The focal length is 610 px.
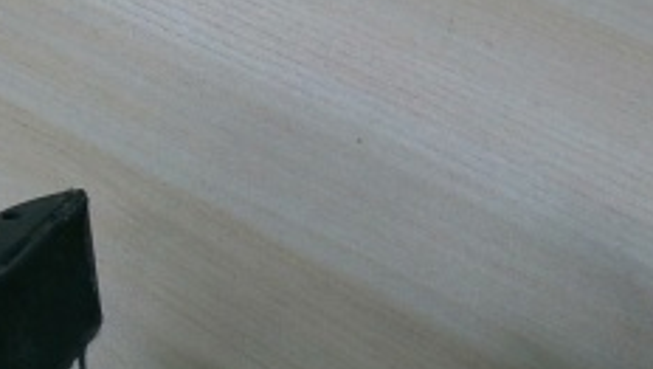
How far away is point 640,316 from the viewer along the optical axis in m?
0.115

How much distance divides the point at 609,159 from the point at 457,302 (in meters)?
0.045

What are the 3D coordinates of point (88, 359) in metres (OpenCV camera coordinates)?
(-0.042, 0.031, 0.110)

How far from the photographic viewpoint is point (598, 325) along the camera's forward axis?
0.375 ft

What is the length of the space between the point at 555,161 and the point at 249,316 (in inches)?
2.73

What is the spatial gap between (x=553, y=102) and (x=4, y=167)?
115mm

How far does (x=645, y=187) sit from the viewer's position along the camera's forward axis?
0.408 ft

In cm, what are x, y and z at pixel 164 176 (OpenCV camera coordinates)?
(-3.2, -0.2, 12.3)

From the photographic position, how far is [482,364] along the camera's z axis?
11.1 cm

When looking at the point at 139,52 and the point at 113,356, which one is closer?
the point at 113,356

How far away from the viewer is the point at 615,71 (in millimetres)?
134

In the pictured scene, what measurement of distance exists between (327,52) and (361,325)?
59 millimetres

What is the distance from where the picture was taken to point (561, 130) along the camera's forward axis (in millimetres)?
128

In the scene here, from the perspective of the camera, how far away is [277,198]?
0.122 m

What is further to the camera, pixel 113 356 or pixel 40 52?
pixel 40 52

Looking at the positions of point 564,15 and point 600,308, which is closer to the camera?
point 600,308

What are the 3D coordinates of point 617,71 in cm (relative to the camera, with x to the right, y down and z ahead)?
(6.5, -2.5, 13.4)

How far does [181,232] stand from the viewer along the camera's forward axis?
0.119m

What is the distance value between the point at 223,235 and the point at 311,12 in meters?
0.055

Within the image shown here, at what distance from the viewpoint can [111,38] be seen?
13.4cm
